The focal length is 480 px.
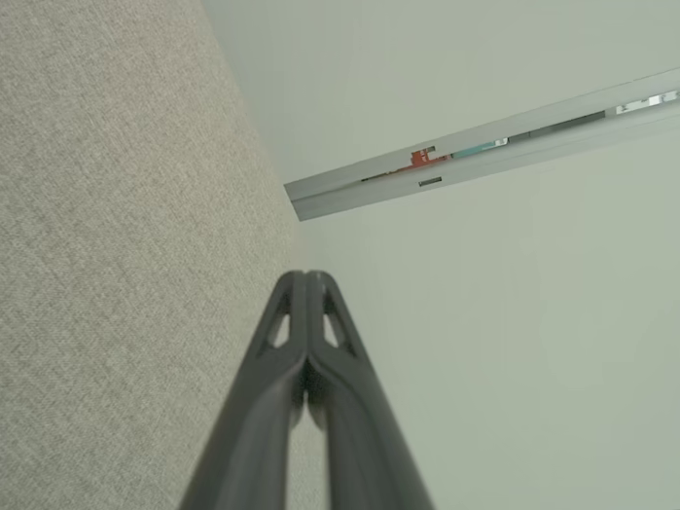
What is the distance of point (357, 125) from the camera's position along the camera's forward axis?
0.720 metres

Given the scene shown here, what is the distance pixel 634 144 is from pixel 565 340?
0.373 m

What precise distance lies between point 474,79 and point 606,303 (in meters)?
0.464

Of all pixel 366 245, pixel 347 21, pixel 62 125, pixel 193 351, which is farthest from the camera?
pixel 366 245

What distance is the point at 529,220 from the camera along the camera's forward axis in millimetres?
784

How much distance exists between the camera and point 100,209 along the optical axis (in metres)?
0.197

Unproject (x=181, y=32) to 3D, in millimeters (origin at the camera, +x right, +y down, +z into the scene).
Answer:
(-108, -152, 313)

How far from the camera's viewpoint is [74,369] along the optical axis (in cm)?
16.9

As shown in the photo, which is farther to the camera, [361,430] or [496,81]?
[496,81]

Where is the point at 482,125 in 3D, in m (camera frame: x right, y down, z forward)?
(0.204, -0.188, 0.707)

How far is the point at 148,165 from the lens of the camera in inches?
9.30

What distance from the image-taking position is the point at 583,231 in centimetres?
78.7

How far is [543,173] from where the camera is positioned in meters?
0.741

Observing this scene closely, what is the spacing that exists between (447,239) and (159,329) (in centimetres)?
65.4

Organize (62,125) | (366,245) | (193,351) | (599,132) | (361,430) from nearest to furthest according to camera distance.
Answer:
(361,430) < (62,125) < (193,351) < (599,132) < (366,245)

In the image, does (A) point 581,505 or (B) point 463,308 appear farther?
(A) point 581,505

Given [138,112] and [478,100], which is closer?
[138,112]

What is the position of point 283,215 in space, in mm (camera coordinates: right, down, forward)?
(-49, -35, 414)

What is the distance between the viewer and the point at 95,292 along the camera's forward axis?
18.6cm

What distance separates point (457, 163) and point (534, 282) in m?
0.265

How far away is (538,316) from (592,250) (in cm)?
15.2

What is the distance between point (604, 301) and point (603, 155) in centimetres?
27.2

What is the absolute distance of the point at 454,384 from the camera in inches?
39.02
